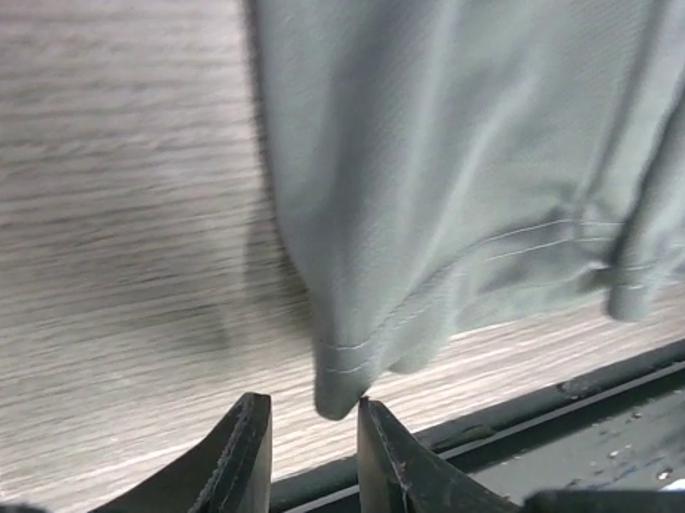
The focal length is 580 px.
Within 1 inch, is the end effector aimed at the grey t-shirt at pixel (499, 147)?
=> no
Would the gripper still be short of the grey t-shirt after advancing 4 inches in the direction it points?
=> no
